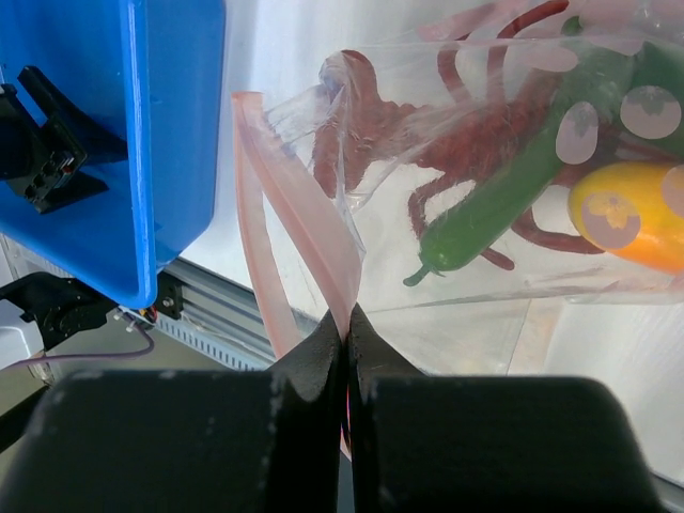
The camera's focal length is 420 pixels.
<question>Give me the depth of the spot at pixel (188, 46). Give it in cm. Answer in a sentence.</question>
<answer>The spot at pixel (188, 46) lies at roughly 30.6 cm from the camera.</answer>
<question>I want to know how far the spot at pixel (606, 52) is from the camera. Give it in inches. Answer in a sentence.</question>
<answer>The z-distance from the camera to the spot at pixel (606, 52) is 10.0 in.</answer>
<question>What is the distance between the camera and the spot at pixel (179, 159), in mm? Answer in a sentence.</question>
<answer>The z-distance from the camera to the spot at pixel (179, 159) is 339 mm.</answer>
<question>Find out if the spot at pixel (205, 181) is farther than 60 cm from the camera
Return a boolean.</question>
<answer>False</answer>
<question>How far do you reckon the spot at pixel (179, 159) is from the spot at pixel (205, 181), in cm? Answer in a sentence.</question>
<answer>The estimated distance from the spot at pixel (205, 181) to the spot at pixel (179, 159) is 5.7 cm.</answer>
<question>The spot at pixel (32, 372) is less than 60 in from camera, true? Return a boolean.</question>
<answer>True</answer>
